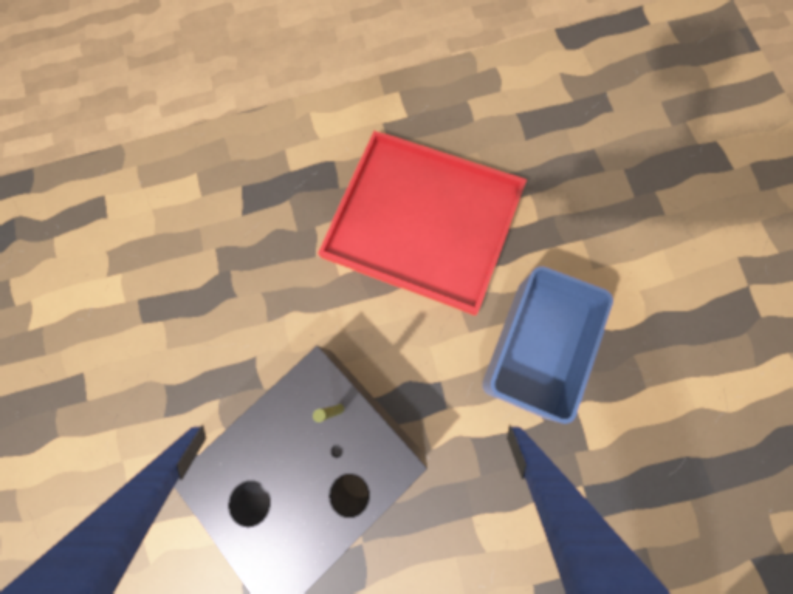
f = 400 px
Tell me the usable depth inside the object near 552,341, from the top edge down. 4.4 cm
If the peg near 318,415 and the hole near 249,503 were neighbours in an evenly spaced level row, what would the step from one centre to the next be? 10.1 cm
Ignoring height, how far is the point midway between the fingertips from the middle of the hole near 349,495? 8.1 cm
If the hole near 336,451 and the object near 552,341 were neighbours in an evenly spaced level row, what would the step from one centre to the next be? 20.1 cm
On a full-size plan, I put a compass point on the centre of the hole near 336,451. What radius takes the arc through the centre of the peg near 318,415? 3.3 cm
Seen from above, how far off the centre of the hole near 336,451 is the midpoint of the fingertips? 6.2 cm
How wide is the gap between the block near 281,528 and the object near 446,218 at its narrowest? 8.4 cm
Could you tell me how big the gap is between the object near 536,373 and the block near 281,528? 8.1 cm
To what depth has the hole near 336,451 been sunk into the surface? 0.9 cm
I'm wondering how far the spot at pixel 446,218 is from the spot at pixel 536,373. 17.8 cm
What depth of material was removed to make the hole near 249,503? 2.9 cm
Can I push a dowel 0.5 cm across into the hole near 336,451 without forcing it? yes
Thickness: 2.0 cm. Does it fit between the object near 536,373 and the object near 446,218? yes
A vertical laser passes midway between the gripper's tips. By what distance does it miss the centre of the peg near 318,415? 4.8 cm
